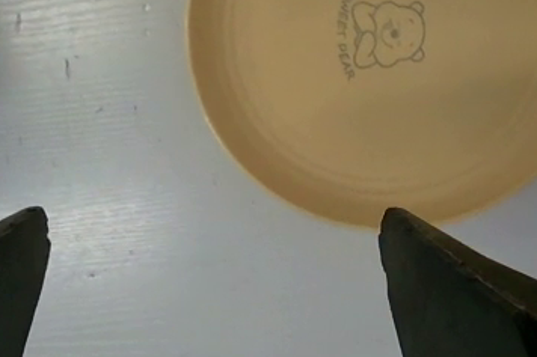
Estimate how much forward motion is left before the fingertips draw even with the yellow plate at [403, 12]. 163 mm
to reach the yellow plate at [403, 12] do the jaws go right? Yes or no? Yes
